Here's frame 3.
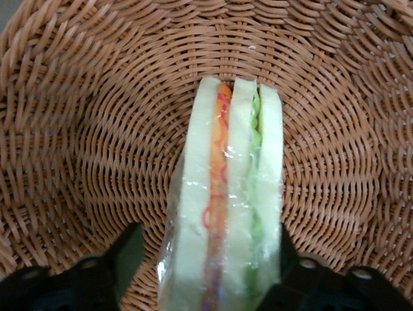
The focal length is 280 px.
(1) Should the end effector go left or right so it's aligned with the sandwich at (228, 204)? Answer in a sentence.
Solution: Compared with the jaws, the sandwich at (228, 204) is off to the right.
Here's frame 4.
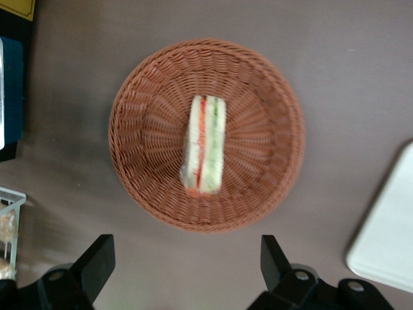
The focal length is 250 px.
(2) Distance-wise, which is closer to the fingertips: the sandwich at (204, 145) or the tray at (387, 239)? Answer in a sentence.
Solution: Between the sandwich at (204, 145) and the tray at (387, 239), the closer to the fingers is the sandwich.
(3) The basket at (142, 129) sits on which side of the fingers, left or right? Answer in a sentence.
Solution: Relative to my fingers, the basket at (142, 129) is on my left.
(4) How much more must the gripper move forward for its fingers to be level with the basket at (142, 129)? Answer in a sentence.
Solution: Only counting the approach direction, the basket at (142, 129) is forward of the fingertip plane by 275 millimetres.
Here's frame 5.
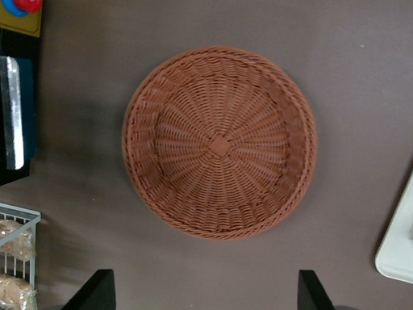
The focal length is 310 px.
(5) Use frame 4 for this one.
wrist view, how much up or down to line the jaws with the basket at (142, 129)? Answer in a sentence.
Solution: The gripper's vertical error to the basket at (142, 129), expressed in its own frame, is 57 millimetres up.
